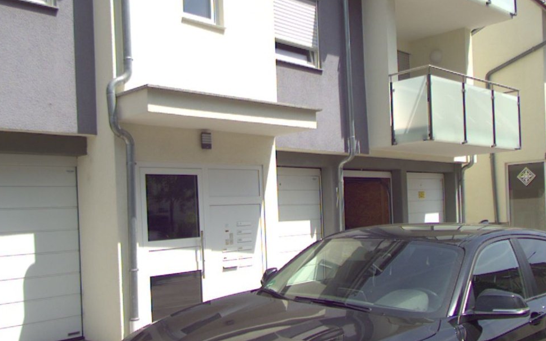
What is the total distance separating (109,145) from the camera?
6408 millimetres

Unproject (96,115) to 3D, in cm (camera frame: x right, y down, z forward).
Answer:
(-212, -63, 659)

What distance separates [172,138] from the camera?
701 cm

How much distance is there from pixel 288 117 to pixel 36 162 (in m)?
3.25

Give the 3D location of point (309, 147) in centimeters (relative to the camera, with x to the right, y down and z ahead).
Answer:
(60, -36, 965)

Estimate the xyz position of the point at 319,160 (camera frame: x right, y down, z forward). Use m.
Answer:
(0.81, -0.16, 10.24)

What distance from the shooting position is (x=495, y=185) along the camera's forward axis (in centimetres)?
1648

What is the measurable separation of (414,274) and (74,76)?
428 cm

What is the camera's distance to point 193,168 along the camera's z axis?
724cm

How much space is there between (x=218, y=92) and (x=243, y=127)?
105 cm

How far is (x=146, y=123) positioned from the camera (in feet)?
22.1

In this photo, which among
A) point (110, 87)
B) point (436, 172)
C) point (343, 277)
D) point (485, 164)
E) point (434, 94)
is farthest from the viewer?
point (485, 164)

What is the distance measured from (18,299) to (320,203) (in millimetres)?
5918

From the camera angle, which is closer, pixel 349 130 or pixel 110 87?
pixel 110 87

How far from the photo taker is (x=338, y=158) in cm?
1060

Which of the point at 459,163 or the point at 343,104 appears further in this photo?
the point at 459,163

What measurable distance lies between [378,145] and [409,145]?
2.23ft

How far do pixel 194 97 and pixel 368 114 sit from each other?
5.26 meters

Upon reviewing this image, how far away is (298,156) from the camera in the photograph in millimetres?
9790

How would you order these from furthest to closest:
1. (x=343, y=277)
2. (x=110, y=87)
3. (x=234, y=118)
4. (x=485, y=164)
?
(x=485, y=164) → (x=234, y=118) → (x=110, y=87) → (x=343, y=277)

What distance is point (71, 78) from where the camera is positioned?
20.9 feet

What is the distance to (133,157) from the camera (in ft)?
20.9

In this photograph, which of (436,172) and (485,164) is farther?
(485,164)
